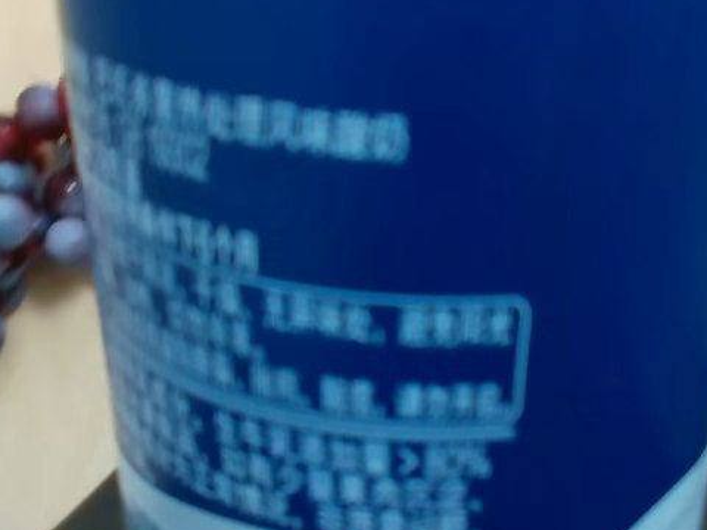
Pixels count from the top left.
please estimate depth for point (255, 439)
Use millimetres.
around 65 millimetres
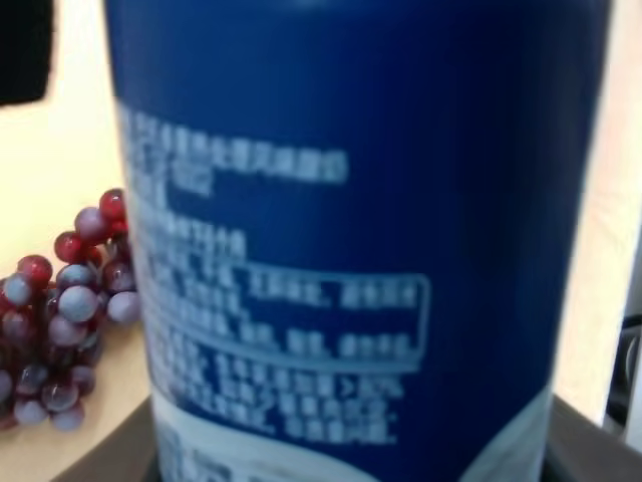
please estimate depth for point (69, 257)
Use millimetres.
around 338 millimetres
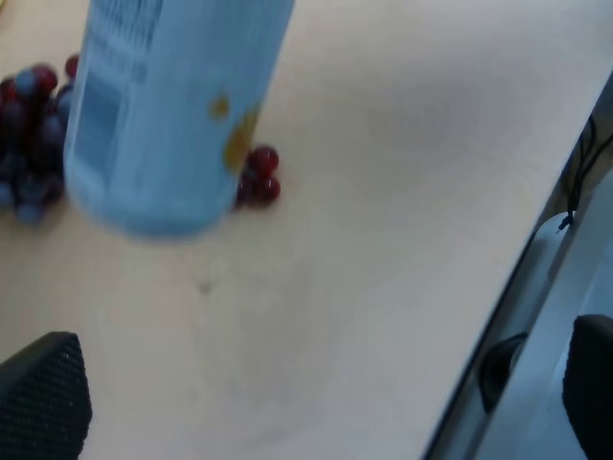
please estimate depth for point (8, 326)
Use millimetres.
around 365 millimetres
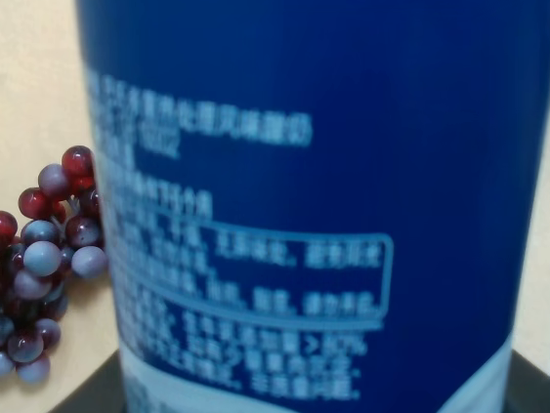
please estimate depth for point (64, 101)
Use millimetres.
around 399 millimetres
